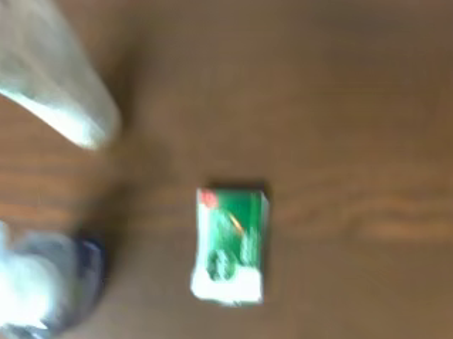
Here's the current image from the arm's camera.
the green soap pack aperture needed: 2.1 inches.
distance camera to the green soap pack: 14.9 inches.
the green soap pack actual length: 3.7 inches.
